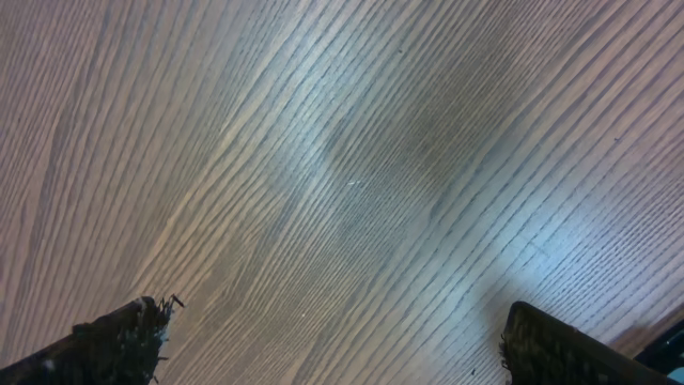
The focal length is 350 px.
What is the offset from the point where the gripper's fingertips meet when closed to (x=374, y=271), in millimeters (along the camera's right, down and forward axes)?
(29, 30, 188)

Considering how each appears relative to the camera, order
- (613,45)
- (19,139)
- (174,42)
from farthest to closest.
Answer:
(19,139)
(174,42)
(613,45)

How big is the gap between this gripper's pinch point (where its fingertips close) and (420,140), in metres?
0.183

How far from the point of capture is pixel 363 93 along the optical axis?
24.9cm

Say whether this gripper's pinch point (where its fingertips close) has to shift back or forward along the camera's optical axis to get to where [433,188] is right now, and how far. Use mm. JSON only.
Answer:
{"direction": "forward", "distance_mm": 165}

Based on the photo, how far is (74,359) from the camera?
6.2 cm

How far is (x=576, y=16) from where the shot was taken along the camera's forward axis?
8.66 inches

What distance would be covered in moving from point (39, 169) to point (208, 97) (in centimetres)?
17.5

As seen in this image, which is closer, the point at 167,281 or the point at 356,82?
the point at 356,82

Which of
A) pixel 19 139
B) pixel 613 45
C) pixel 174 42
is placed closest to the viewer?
pixel 613 45

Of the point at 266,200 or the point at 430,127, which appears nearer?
the point at 430,127

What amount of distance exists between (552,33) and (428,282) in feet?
0.647

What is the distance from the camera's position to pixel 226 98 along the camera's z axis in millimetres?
263

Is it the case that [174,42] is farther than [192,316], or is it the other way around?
[192,316]

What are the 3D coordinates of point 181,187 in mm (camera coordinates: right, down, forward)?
(-131, -3, 287)

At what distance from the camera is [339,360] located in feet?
1.016

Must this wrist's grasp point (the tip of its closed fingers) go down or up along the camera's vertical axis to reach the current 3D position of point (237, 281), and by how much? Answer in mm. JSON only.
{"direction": "down", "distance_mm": 44}

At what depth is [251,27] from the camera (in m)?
0.248

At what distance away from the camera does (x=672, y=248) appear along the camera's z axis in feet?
0.814

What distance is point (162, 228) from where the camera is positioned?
299 mm

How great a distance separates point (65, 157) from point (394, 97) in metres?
0.280

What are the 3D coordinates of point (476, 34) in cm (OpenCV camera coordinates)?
(9.2, -10.4, 23.0)

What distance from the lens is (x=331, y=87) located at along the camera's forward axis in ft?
0.823

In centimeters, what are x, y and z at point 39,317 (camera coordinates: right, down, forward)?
(-30.0, 12.6, 34.3)

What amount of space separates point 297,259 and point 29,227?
254 millimetres

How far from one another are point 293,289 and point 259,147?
124 millimetres

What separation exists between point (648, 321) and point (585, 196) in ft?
0.377
